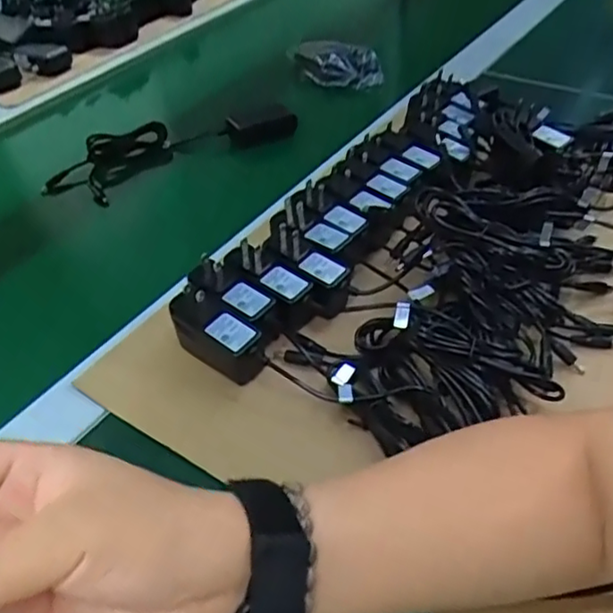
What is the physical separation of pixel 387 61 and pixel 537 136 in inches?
45.32

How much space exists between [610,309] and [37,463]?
424 millimetres

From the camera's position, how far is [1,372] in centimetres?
119.5

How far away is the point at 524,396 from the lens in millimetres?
426

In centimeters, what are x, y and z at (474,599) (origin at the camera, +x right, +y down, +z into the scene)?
(7.5, 13.0, 28.8)

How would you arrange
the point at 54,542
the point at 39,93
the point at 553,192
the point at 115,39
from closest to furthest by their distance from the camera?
the point at 54,542 → the point at 553,192 → the point at 39,93 → the point at 115,39

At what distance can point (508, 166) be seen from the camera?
0.588 meters

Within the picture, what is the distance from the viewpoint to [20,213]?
3.475 feet

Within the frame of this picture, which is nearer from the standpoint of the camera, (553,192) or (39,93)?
(553,192)

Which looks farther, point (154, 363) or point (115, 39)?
point (115, 39)

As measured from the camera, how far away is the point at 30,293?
3.692ft

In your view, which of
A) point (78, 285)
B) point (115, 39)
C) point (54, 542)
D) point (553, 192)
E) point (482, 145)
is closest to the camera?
point (54, 542)

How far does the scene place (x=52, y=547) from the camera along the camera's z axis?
0.208m

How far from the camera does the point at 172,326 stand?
0.469 meters

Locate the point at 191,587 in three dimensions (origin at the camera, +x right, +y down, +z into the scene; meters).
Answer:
(-0.039, 0.096, 0.220)

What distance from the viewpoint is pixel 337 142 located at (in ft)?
3.122

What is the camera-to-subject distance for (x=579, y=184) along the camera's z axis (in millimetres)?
526

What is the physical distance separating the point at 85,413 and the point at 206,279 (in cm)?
12.6

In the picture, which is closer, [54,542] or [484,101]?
[54,542]

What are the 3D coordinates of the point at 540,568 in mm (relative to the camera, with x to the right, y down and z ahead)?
(104, 117, 289)

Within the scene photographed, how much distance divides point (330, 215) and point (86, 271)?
64.5cm

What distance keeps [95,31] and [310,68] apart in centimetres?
34.0

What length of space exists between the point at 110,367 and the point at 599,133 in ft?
1.658
